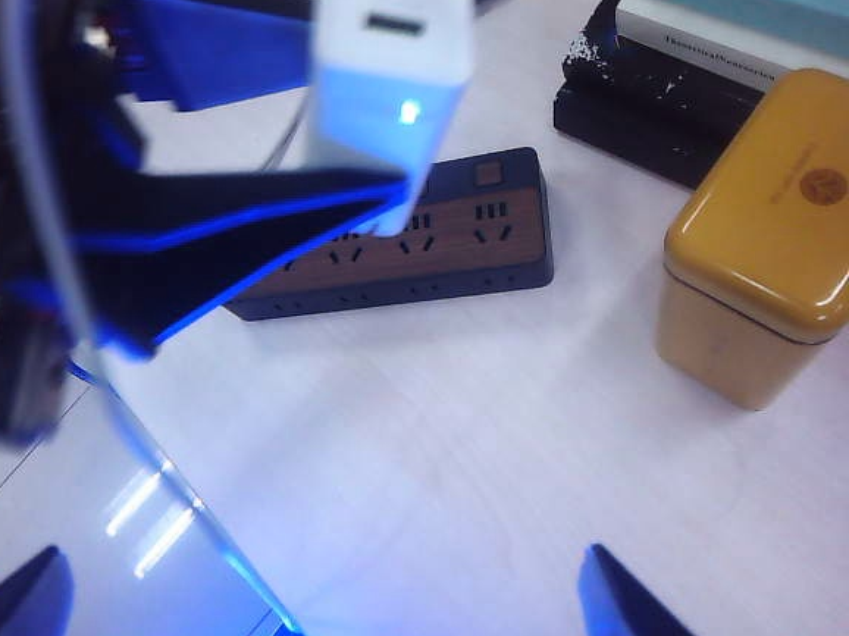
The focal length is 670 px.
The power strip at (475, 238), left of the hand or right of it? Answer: right
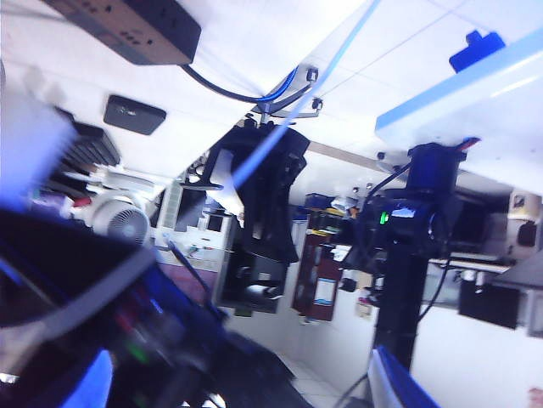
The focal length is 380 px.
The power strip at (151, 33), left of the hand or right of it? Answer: left
